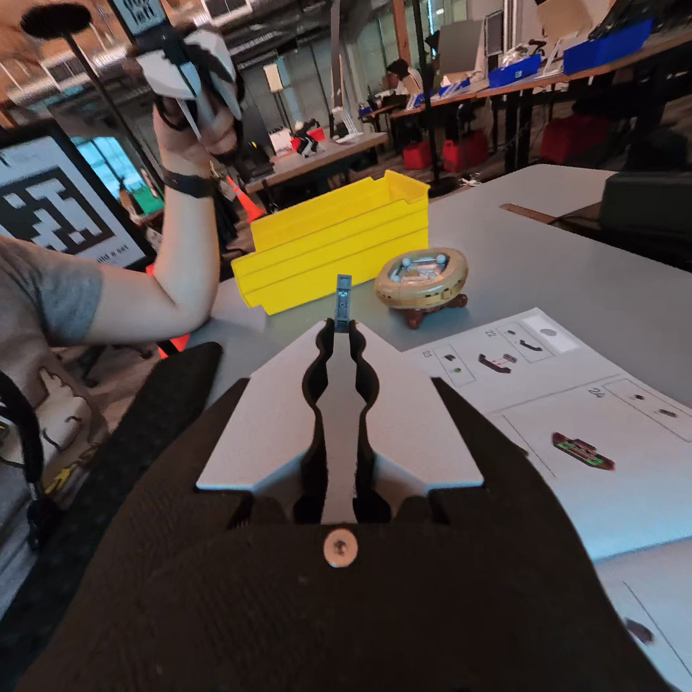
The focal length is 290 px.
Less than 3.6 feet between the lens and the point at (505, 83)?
no
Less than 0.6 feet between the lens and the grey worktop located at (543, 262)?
no
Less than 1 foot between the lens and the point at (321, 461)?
yes
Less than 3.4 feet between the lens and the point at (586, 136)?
no
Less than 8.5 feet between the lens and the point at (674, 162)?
yes
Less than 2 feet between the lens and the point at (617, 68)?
no
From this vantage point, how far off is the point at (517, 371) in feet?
I'd say 0.8 feet.
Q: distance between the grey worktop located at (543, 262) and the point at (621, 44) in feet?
About 6.6 feet apart.
